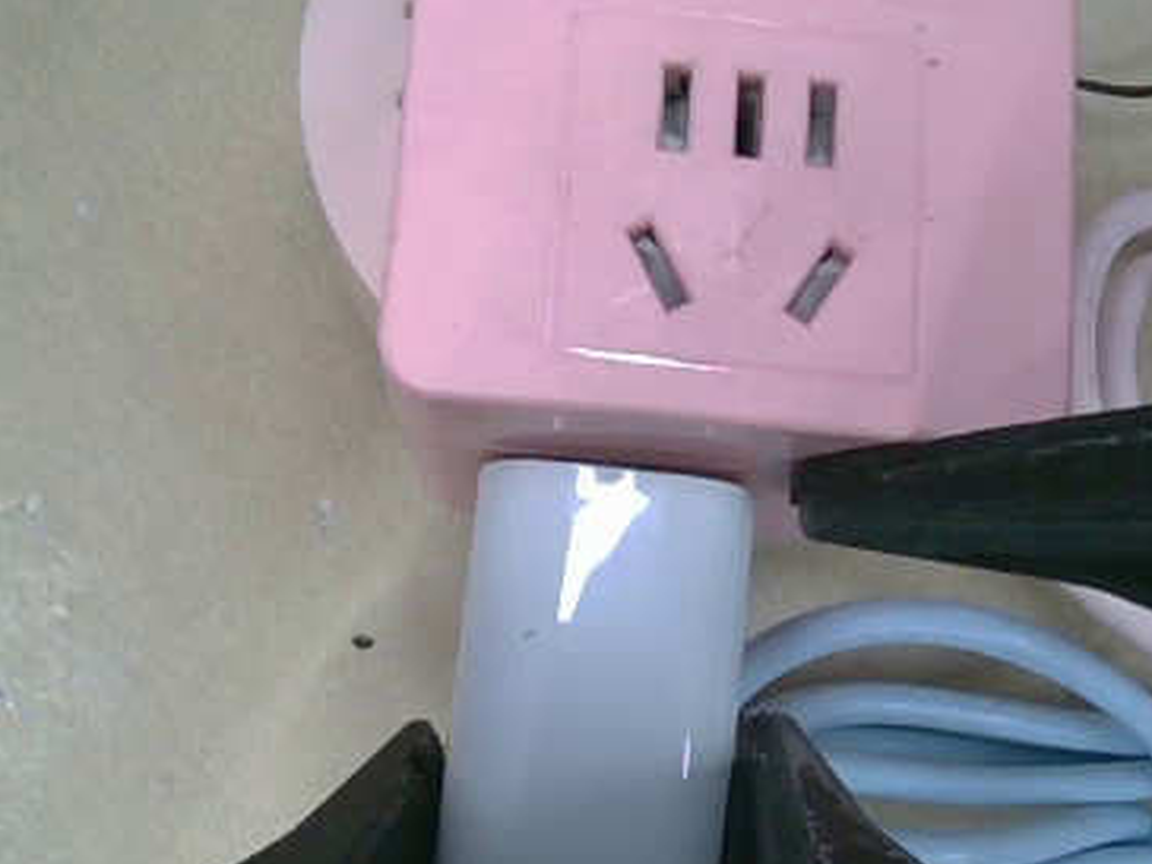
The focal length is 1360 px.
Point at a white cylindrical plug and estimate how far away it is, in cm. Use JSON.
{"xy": [602, 618], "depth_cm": 12.1}
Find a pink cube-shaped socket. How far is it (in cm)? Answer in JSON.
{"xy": [726, 264], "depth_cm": 11.4}
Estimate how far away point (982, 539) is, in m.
0.113
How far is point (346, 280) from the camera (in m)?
0.216
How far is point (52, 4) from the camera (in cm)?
20.0
